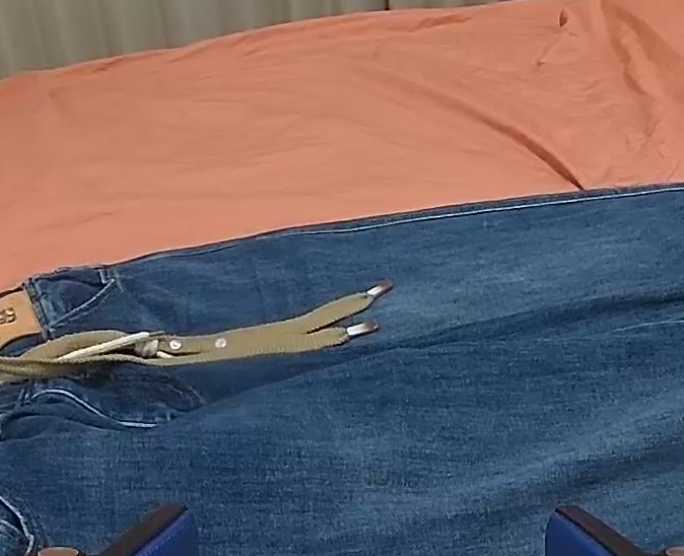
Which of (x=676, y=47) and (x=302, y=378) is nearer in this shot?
(x=302, y=378)

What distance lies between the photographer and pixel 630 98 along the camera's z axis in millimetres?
831

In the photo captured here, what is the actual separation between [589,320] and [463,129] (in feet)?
1.078

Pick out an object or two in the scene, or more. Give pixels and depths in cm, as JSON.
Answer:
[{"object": "jeans", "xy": [470, 410], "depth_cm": 43.5}, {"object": "tan drawstring", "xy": [206, 347], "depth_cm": 53.0}, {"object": "orange bedcover", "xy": [265, 115], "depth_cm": 86.3}]

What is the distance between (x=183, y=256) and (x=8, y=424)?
0.769ft

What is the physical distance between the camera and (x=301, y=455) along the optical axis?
398 millimetres

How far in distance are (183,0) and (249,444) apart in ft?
4.754

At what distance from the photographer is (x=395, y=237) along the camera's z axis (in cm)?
62.7

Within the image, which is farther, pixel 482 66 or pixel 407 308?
pixel 482 66

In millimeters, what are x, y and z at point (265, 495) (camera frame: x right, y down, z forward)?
(-41, 114, 384)

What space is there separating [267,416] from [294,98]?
0.556 meters

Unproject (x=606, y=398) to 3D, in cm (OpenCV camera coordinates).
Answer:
(16.3, 7.2, 44.2)

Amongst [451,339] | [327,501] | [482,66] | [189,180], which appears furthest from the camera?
[482,66]

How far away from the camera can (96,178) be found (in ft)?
2.529

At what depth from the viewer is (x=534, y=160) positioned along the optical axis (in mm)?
725

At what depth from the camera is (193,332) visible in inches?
21.57

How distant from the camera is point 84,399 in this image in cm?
47.4

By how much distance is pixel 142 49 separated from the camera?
5.372 feet
